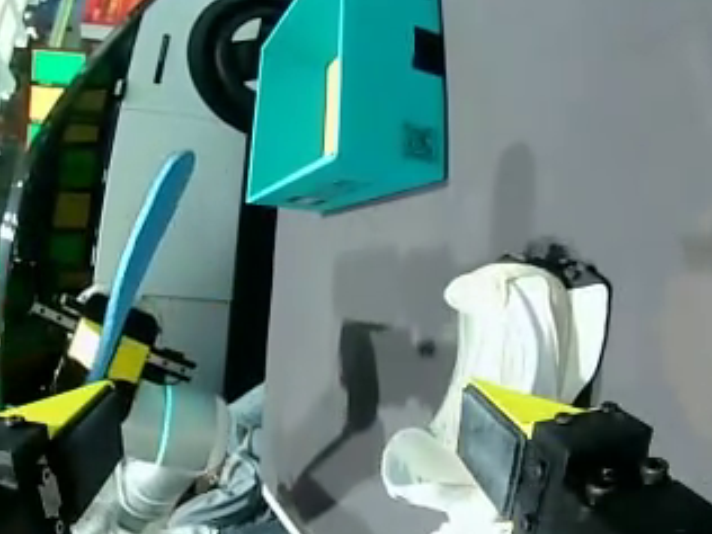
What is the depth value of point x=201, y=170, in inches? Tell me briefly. Point x=201, y=170 is at a depth of 103.1 inches.
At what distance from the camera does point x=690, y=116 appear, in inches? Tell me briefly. Point x=690, y=116 lies at roughly 10.4 inches from the camera.
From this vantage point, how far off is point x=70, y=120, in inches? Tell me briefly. Point x=70, y=120 has a depth from the camera of 91.0 inches.
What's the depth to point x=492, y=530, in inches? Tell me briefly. Point x=492, y=530 has a depth from the camera of 11.8 inches.
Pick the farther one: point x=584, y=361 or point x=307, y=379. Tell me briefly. Of point x=584, y=361 and point x=307, y=379, the one farther from the camera is point x=307, y=379.
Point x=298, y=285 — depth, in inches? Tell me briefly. The z-distance from the camera to point x=298, y=285 is 36.7 inches.
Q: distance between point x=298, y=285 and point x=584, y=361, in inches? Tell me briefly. The distance from point x=298, y=285 to point x=584, y=361 is 26.3 inches.
